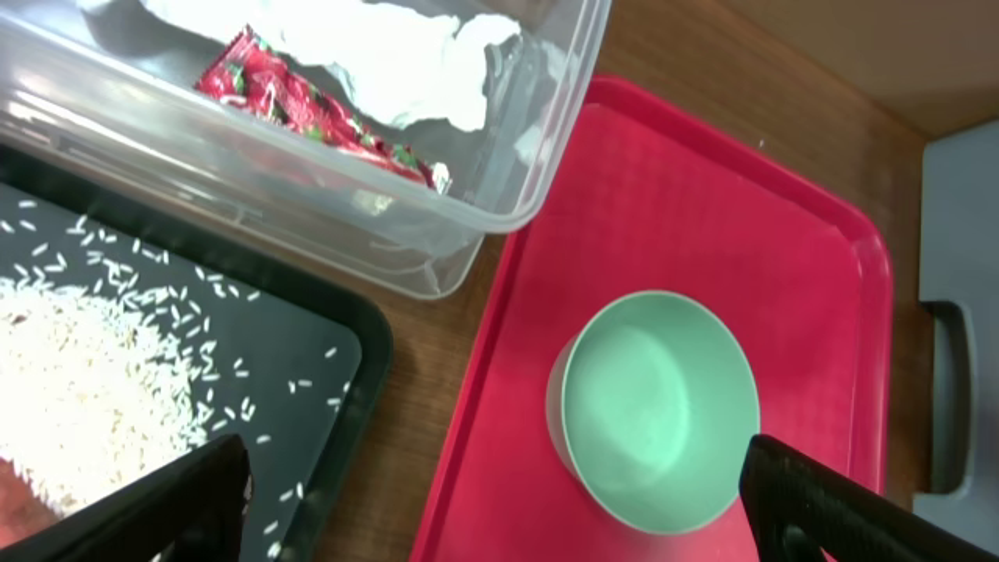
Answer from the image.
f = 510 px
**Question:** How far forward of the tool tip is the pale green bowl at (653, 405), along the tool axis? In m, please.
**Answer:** About 0.171 m.

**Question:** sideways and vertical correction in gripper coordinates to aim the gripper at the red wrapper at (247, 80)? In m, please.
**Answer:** 0.126 m left, then 0.053 m up.

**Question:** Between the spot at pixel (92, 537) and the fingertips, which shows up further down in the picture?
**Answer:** The spot at pixel (92, 537).

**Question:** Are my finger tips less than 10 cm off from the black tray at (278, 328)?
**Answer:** No.

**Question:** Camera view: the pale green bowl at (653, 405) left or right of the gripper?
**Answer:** Right.

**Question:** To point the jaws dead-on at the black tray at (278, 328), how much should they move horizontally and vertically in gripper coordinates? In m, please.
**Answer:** 0.109 m left, then 0.057 m down.

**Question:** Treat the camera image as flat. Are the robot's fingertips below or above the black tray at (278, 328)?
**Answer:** Below.

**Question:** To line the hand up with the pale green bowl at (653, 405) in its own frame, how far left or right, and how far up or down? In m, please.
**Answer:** 0.092 m right, then 0.128 m down.

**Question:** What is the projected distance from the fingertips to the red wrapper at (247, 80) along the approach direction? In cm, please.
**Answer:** About 19.7 cm.

